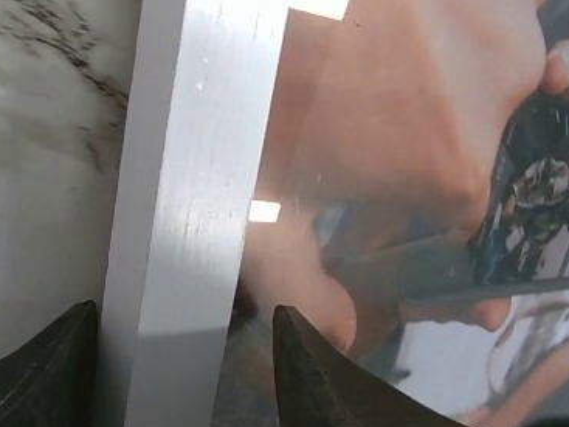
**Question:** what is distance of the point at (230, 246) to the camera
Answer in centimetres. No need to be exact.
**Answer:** 12 centimetres

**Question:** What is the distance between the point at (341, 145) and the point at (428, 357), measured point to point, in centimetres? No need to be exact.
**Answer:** 9 centimetres

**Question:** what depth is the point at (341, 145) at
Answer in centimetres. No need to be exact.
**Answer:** 16 centimetres

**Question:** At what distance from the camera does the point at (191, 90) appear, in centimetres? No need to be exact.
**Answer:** 11 centimetres

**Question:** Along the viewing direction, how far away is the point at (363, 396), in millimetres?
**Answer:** 90 millimetres

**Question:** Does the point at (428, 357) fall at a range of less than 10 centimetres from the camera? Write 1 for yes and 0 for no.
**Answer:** 0

